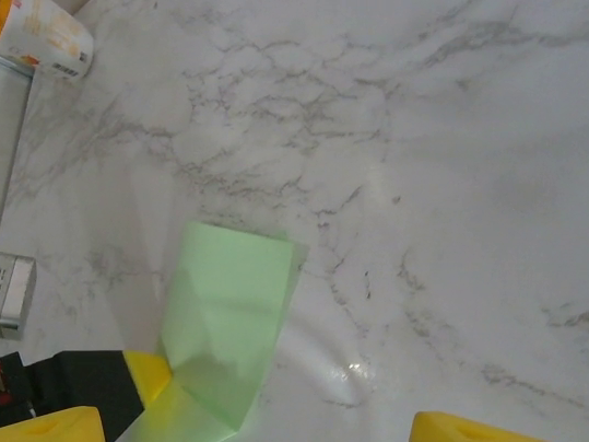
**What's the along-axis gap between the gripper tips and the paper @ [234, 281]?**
158 millimeters

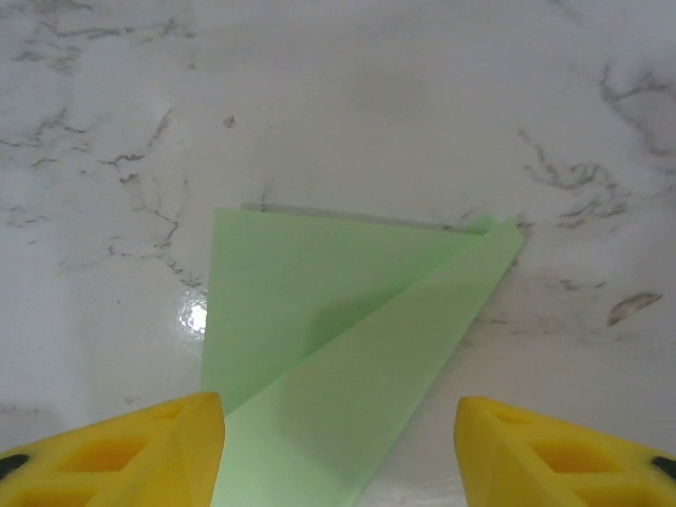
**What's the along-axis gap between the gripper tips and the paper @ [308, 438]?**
19 millimeters

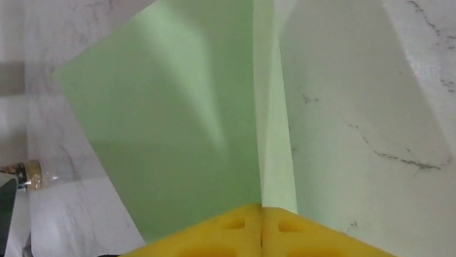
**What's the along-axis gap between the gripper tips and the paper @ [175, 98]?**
38 millimeters

